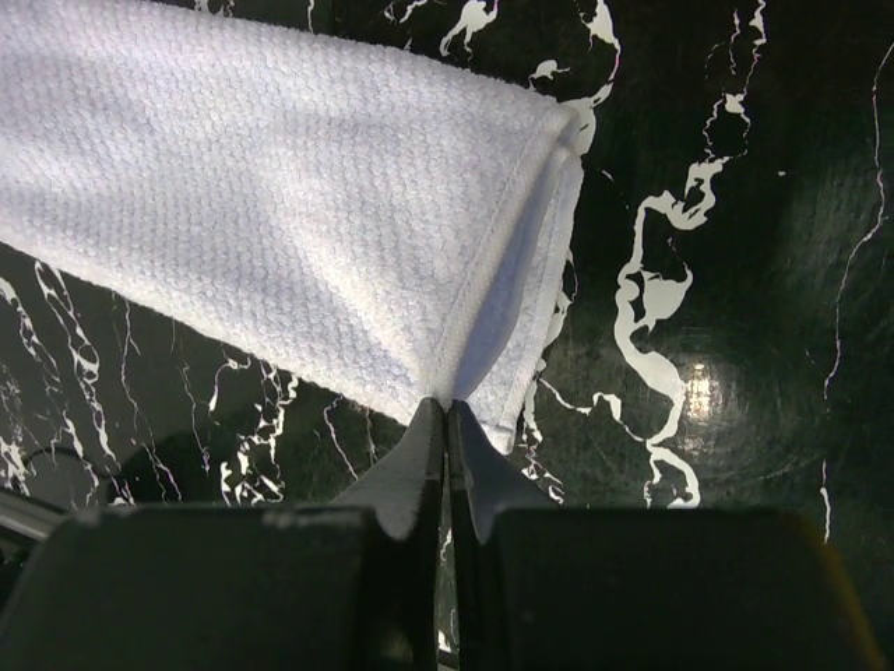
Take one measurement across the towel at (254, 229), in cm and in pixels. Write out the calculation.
True size ≈ 10.4 cm
Endpoints: (220, 338), (315, 36)
Size in the image = √((315 − 220)² + (338 − 36)²) = 317 px
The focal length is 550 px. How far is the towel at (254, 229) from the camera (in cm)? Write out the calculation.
Distance = focal length × true size / size in the image = 550 × 10.4 / 317 = 18.0 cm
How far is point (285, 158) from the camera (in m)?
0.180
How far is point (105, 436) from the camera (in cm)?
35.3
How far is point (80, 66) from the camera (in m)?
0.208
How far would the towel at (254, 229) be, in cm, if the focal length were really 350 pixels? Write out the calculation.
Distance = focal length × true size / size in the image = 350 × 10.4 / 317 = 11.5 cm
